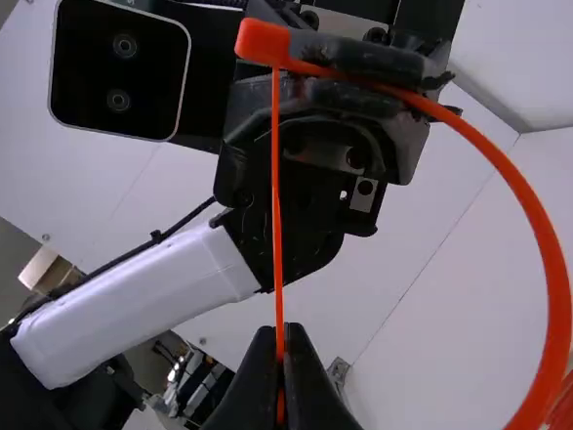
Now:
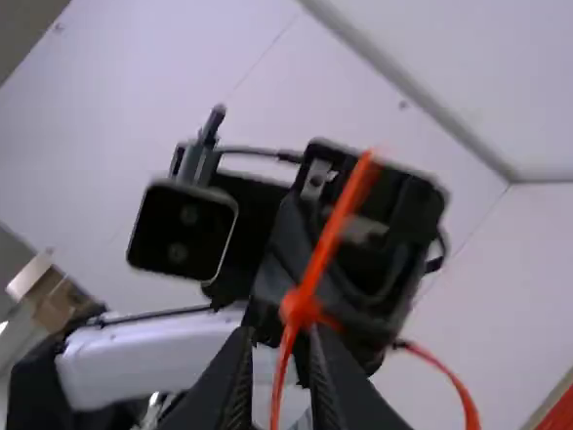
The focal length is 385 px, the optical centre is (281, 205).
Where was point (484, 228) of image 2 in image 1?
[494, 182]
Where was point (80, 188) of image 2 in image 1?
[70, 170]
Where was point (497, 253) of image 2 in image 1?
[509, 206]
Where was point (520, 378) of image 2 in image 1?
[542, 332]
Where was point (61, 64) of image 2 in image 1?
[36, 40]
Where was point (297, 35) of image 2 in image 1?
out of view
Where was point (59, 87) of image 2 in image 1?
[36, 65]
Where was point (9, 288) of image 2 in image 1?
[18, 281]
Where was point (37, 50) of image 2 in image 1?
[8, 26]
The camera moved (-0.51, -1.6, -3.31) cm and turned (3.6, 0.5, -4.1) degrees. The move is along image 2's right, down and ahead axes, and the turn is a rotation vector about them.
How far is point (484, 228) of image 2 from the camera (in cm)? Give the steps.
Match in image 1: (494, 182)
Lens distortion: small
With the camera's turn undone = (494, 182) rotated by (-3.6, -0.5, 4.1) degrees = (490, 221)
Parallax in y = 221 - 228 = -7 px, too small to triangulate
Depth ~ 81.2 cm
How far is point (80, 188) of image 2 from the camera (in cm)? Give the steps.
Match in image 1: (70, 170)
Lens distortion: small
With the camera's turn undone = (70, 170) rotated by (-3.6, -0.5, 4.1) degrees = (69, 179)
Parallax in x = 69 - 80 = -11 px
Pixels from centre = 69 - 281 = -212 px
Depth = (focal length * move right - pixels from centre * move ahead) / parallax = (385 * (-0.51) - (-212) * (-3.31)) / (-11) = (-196.35 - 701.72) / (-11) = -898.07 / (-11) = 81.6 cm
